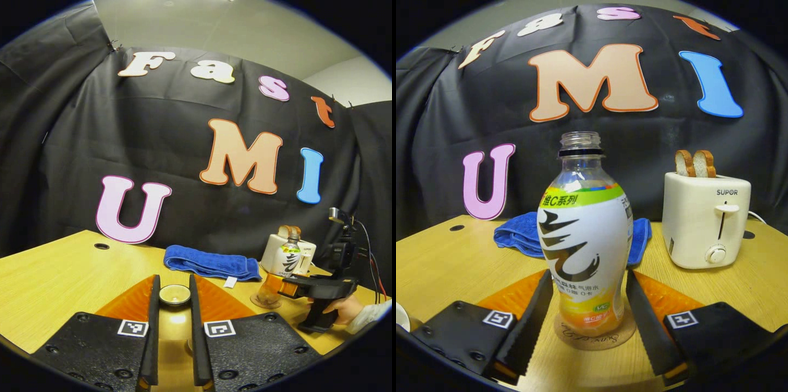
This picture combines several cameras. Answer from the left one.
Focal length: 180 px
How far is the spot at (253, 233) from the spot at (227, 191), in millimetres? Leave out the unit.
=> 227
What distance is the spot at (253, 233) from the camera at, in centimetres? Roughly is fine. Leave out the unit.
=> 69
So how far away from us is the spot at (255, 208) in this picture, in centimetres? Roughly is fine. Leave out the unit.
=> 69
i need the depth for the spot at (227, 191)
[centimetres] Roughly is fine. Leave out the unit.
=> 69
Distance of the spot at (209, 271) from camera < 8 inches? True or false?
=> False.
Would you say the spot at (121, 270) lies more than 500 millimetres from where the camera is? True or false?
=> False.
